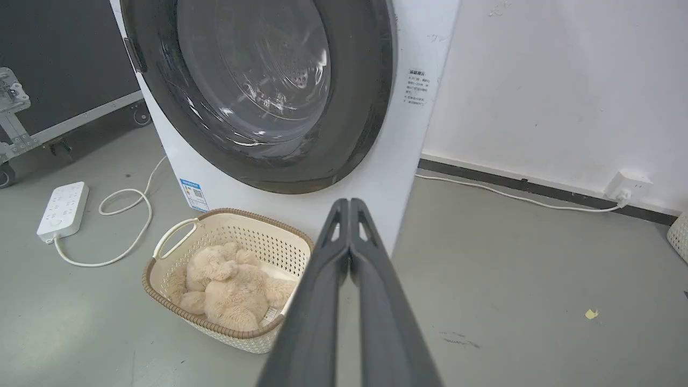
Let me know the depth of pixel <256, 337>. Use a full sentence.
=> The distance from the camera to pixel <256, 337> is 0.422 meters.
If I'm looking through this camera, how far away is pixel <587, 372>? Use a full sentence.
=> Seen from the camera, pixel <587, 372> lies at a depth of 0.515 meters.
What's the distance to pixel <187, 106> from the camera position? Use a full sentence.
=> The camera sees pixel <187, 106> at a depth of 0.520 meters.
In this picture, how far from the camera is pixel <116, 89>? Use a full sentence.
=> Pixel <116, 89> is at a depth of 1.068 meters.
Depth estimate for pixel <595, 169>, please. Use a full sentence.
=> From the viewpoint of this photo, pixel <595, 169> is 0.845 meters away.
